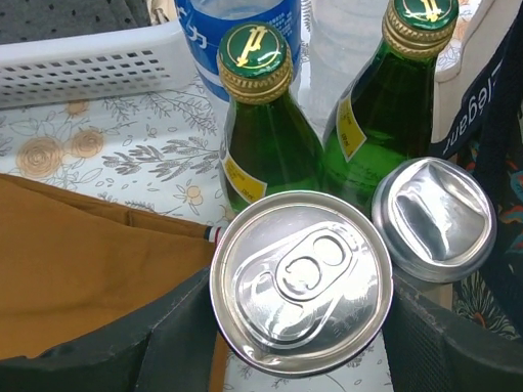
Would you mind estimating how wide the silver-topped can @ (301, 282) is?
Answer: 5.4 cm
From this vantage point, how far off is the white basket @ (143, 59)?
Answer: 28.3 cm
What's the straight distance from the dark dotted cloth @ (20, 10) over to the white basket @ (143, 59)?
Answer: 12.4 cm
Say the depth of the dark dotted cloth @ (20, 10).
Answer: 31.2 cm
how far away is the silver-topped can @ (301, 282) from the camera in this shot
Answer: 11.6 cm
